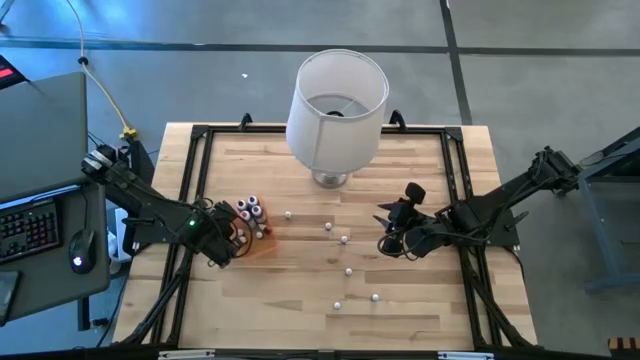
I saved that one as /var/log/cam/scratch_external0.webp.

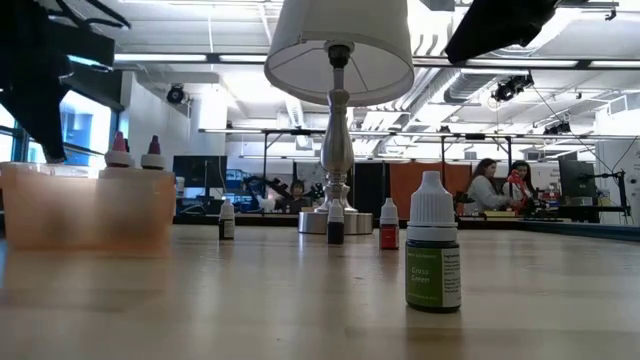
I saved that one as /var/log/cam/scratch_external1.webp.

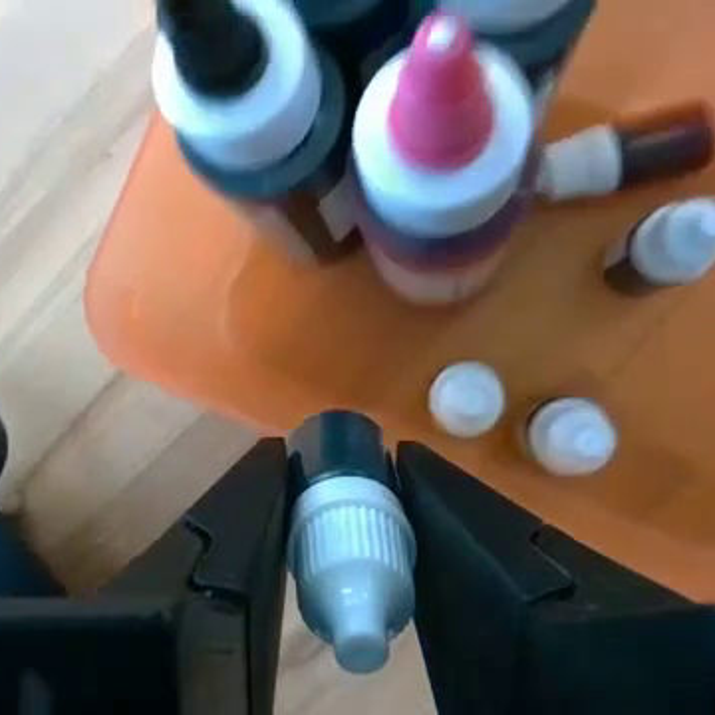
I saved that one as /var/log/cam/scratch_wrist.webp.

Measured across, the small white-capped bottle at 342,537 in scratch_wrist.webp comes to 17 millimetres.
